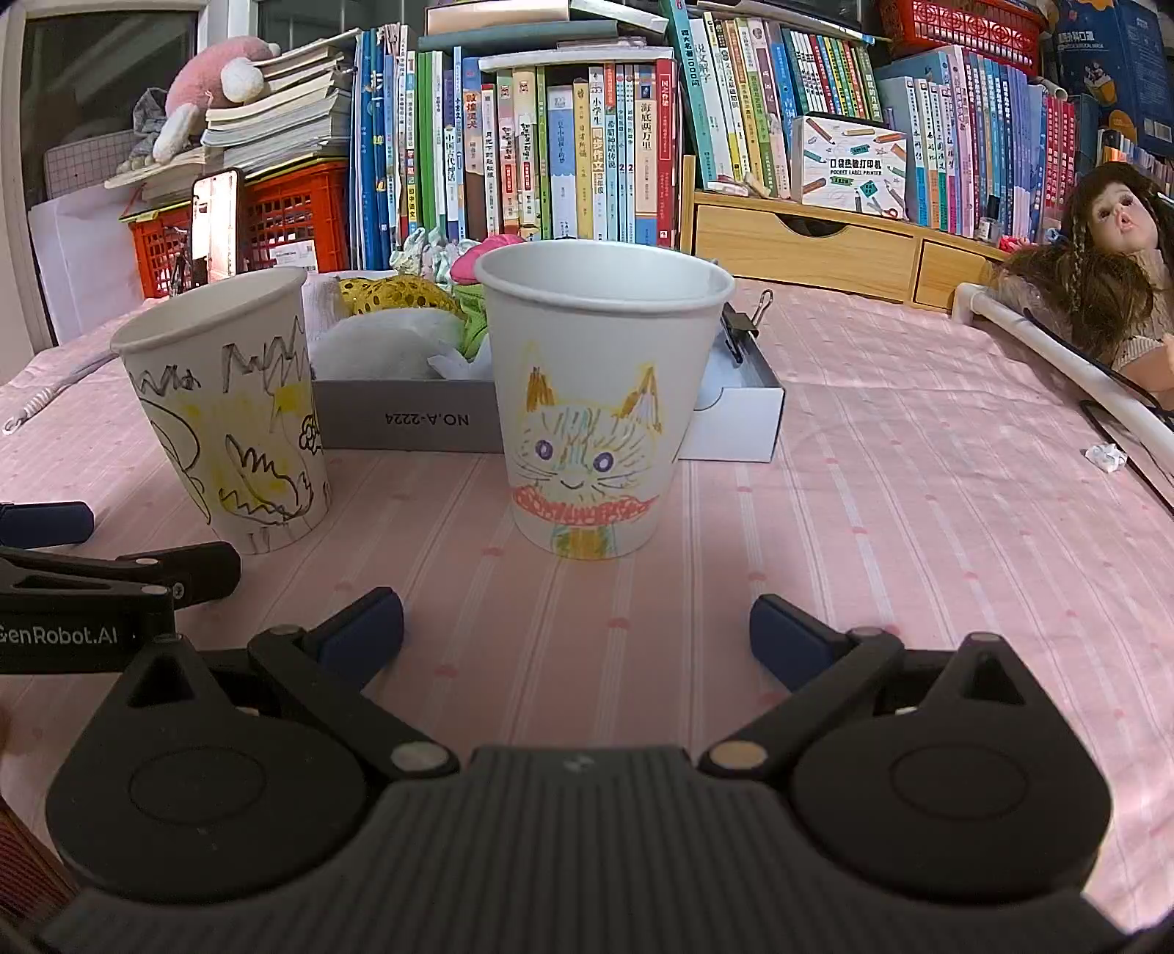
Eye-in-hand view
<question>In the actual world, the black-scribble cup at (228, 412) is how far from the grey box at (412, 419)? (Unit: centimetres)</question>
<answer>~8.6 cm</answer>
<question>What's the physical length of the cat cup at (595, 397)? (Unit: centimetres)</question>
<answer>~10.3 cm</answer>
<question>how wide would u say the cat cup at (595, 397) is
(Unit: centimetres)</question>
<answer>~5.9 cm</answer>
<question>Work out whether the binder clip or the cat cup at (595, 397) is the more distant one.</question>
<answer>the binder clip</answer>
